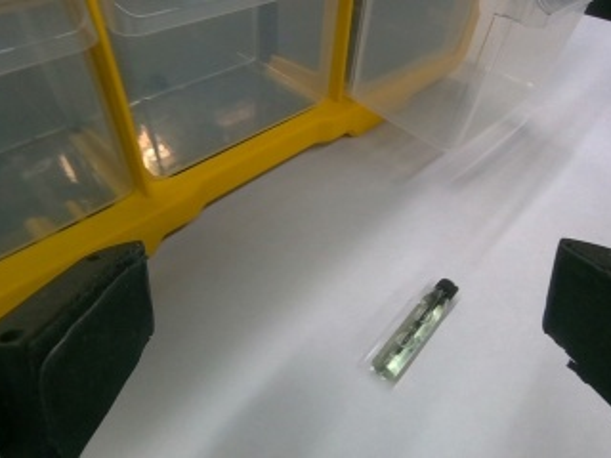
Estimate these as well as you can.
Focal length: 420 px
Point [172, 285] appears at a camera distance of 17.8 centimetres.
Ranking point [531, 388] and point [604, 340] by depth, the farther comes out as point [531, 388].
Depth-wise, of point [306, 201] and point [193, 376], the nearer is point [193, 376].
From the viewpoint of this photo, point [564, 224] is 21.8 centimetres away.
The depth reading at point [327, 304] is 17.6 centimetres.
